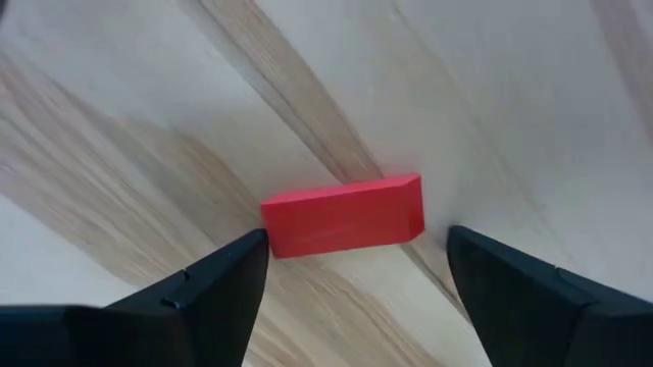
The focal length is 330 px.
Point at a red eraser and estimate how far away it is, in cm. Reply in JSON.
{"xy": [365, 214], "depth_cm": 9.4}
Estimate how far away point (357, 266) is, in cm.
10.9
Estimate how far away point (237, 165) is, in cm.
9.9
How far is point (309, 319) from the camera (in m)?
0.119
